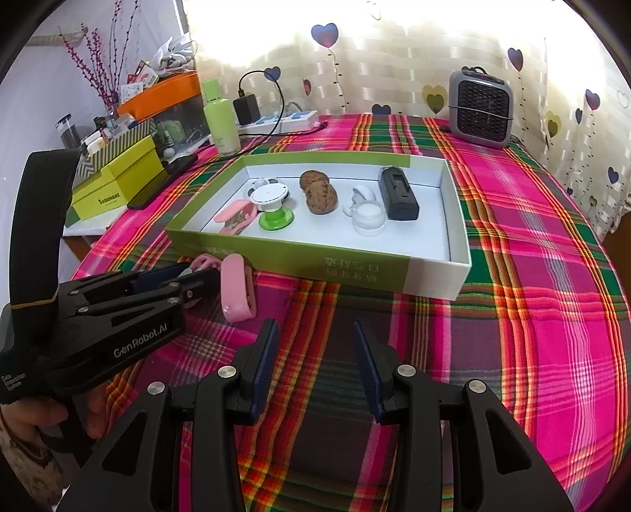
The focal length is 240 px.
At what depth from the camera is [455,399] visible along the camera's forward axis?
6.4 cm

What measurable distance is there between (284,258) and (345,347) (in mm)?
70

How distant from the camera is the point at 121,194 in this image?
35.4 centimetres

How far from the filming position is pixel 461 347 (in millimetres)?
118

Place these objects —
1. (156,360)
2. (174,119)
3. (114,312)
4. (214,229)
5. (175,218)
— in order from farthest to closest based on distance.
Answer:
(174,119), (214,229), (175,218), (156,360), (114,312)

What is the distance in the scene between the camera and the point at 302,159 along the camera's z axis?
0.837ft

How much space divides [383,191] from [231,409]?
0.698ft

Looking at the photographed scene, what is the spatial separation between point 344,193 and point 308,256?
0.114m

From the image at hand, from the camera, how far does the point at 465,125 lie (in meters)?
0.293

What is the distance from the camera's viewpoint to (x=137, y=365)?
14.0 cm

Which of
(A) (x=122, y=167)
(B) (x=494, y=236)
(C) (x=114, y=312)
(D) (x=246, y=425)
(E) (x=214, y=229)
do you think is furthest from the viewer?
(A) (x=122, y=167)

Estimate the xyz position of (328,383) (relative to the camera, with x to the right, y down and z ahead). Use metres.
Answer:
(0.008, 0.065, 0.121)

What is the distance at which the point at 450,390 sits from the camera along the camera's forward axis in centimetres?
6.8

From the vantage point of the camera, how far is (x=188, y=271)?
172 millimetres

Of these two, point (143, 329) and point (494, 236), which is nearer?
point (143, 329)

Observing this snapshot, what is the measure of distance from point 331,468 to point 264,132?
520 millimetres

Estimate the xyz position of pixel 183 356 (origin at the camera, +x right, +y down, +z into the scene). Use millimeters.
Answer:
(-90, 64, 143)

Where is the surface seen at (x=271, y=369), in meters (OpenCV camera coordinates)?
(-0.017, 0.043, 0.092)

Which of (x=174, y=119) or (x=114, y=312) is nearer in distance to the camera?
(x=114, y=312)

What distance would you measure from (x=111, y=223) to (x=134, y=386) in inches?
14.45

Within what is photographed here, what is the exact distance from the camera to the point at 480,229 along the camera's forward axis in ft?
0.579

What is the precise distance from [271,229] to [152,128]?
19.84 inches

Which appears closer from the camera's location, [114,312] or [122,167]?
[114,312]
